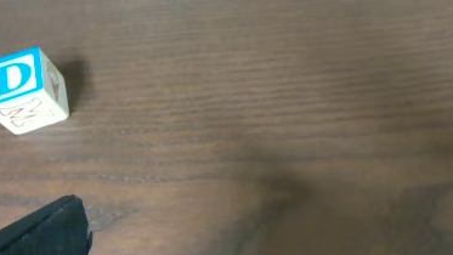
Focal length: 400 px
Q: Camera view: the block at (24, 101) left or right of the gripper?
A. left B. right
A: A
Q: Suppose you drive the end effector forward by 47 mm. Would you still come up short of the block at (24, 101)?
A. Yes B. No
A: A
